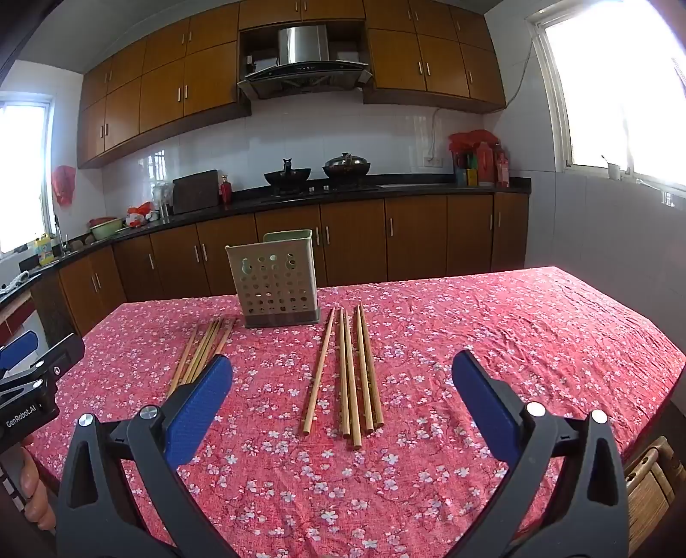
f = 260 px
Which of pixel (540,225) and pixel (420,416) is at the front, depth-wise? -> pixel (420,416)
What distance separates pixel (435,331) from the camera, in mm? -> about 375 mm
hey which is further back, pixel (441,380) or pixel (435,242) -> pixel (435,242)
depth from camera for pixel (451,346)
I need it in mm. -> about 334 mm
